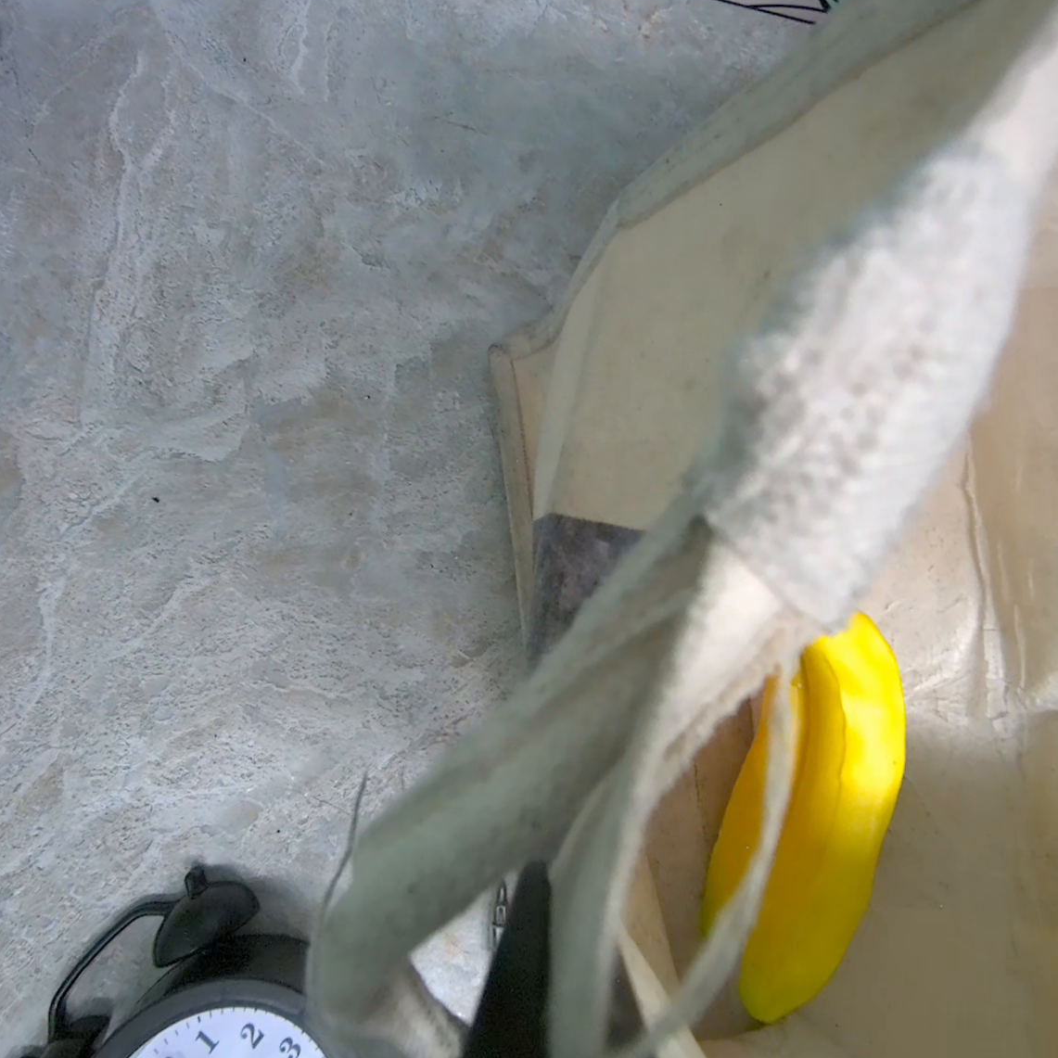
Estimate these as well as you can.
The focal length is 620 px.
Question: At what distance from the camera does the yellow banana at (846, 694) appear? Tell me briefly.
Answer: 10.2 inches, roughly.

